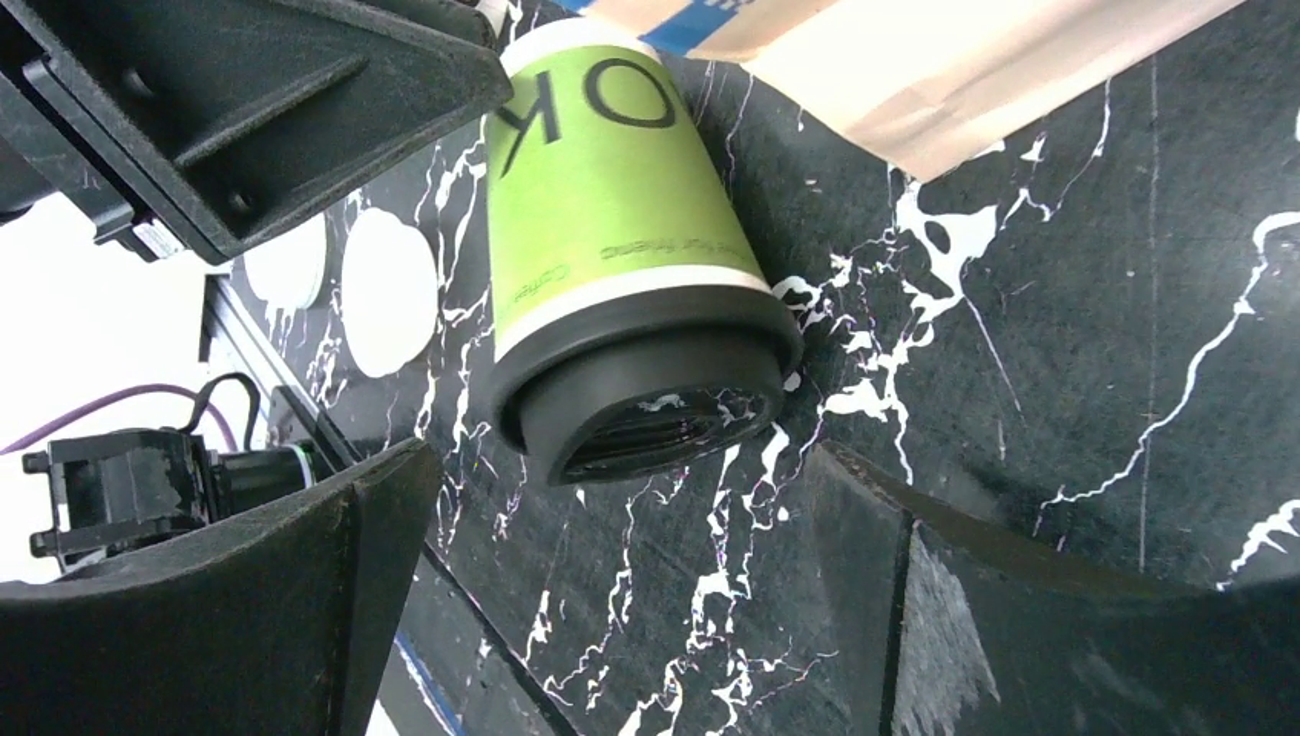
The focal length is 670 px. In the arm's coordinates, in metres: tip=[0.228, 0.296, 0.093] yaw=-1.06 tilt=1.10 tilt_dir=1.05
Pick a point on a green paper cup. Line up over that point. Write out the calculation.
Green paper cup: at (647, 330)
Spot straight below the gripper: (759, 436)
Gap right in the image ~ 0.004 m
Gap up in the image ~ 0.028 m
Image right, in the arm's axes = (cos(yaw), sin(yaw)) = (cos(-1.06), sin(-1.06)) = (0.489, -0.872)
Image up, in the arm's axes = (-sin(yaw), cos(yaw)) = (0.872, 0.489)
Move = gap right * image right + gap up * image up = 0.004 * (0.489, -0.872) + 0.028 * (0.872, 0.489) = (0.026, 0.010) m
Goal = tip + move = (0.228, 0.296) + (0.026, 0.010) = (0.254, 0.306) m
Distance to move = sqrt(0.026**2 + 0.010**2) = 0.028 m
Lined up before the move (within 0.02 m)? 0.028 >= 0.02, so no
